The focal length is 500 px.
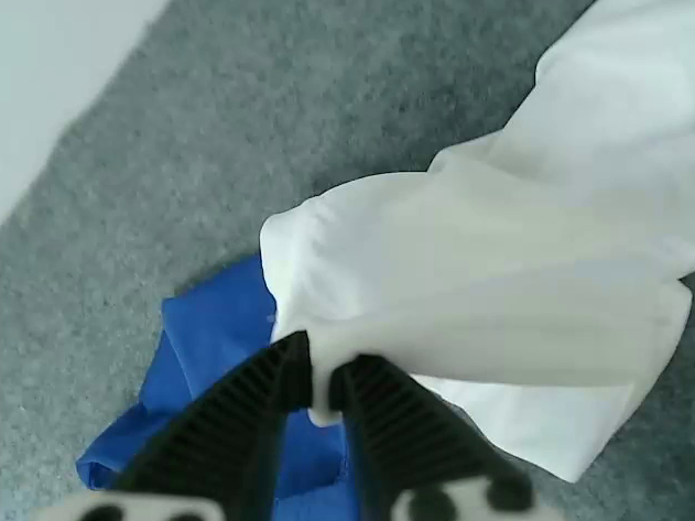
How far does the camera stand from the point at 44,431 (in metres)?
0.384

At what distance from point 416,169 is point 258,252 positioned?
114 mm

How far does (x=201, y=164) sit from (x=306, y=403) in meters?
0.264

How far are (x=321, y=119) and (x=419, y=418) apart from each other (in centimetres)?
25.2

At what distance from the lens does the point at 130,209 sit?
0.367 meters

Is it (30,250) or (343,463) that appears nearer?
(343,463)

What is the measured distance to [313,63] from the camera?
1.055ft

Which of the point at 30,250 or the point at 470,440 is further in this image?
the point at 30,250

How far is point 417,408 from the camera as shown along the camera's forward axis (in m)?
0.100

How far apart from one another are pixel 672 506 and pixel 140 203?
0.370m

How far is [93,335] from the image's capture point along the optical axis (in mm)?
372

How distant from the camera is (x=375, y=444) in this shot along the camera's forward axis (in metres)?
0.093

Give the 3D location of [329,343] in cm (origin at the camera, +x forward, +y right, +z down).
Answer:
(12.6, -0.4, 2.1)

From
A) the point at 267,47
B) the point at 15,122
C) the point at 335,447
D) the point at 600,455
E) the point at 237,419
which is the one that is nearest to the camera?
the point at 237,419

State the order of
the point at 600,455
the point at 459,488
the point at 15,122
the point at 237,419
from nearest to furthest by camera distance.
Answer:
the point at 459,488, the point at 237,419, the point at 600,455, the point at 15,122

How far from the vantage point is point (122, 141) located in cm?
37.5

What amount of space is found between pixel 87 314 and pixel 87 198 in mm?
89

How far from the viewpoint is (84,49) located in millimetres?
361

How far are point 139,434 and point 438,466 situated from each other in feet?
0.932

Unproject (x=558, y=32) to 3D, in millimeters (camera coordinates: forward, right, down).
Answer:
(269, 114, -123)

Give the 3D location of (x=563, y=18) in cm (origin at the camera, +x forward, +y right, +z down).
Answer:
(26.9, 11.6, -13.0)

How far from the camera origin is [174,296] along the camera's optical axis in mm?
348

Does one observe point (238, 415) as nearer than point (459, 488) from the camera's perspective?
No
